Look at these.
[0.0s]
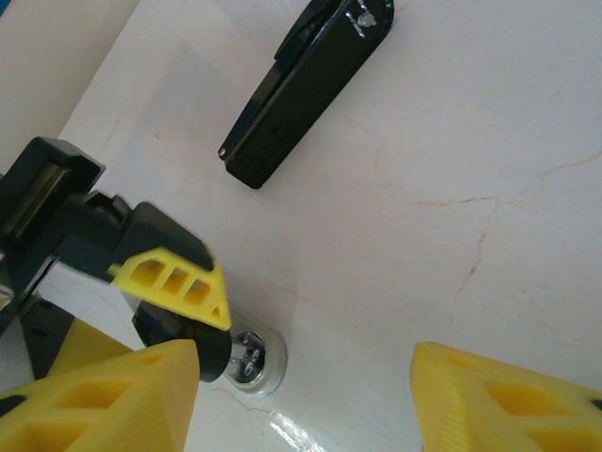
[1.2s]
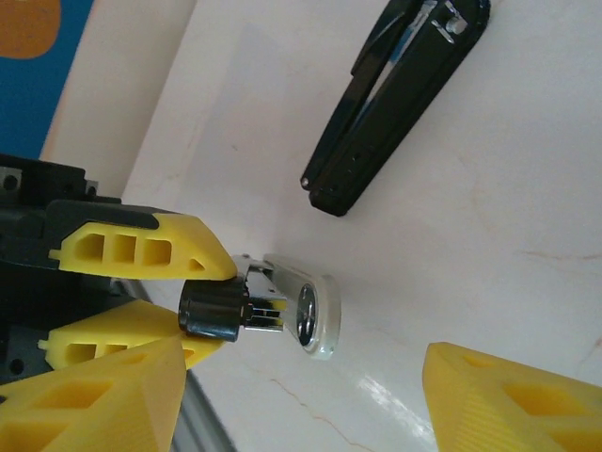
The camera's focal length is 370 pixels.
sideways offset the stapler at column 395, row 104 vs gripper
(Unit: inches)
right: 2.2 inches
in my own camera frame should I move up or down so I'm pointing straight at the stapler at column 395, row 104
up
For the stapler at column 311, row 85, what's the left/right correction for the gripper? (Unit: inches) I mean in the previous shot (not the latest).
right: 0.2 inches
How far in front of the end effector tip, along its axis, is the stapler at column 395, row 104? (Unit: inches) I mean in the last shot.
roughly 6.5 inches
